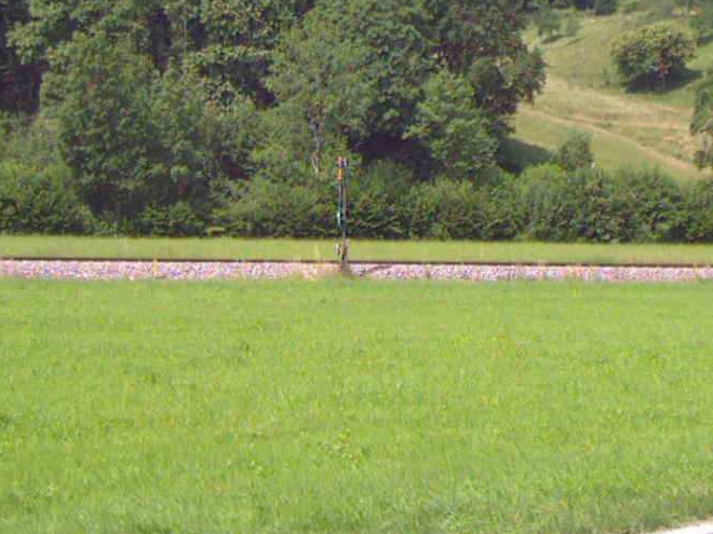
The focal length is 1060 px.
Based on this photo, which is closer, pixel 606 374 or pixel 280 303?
pixel 606 374

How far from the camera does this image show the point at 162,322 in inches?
891

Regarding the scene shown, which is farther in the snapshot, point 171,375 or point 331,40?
point 331,40

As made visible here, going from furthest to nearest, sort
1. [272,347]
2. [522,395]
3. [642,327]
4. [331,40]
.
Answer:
[331,40] > [642,327] > [272,347] > [522,395]

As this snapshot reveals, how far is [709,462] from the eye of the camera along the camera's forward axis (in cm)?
756

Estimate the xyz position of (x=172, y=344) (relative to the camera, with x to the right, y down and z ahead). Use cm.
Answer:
(-330, 134, 1883)

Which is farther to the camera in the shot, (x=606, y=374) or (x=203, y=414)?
(x=606, y=374)

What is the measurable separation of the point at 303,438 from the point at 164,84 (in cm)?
6802

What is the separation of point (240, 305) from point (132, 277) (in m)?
10.5

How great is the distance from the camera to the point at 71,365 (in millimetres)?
16132

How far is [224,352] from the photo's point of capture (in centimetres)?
1775

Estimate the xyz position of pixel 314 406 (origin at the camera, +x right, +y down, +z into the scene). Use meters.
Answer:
(-0.51, 1.63, 12.88)

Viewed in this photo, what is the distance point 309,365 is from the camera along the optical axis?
16.5 m

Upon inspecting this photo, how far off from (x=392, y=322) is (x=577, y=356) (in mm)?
6654

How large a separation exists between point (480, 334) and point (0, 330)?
941 centimetres

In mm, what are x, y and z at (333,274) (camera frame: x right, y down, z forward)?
(-899, 286, 38986)

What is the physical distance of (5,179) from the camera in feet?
231

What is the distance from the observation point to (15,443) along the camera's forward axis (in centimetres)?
1024

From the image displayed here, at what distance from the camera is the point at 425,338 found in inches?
831

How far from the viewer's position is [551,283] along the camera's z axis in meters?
37.5

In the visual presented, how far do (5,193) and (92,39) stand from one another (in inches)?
486

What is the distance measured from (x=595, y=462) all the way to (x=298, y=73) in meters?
72.0

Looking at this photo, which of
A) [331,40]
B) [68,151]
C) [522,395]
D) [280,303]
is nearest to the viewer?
[522,395]
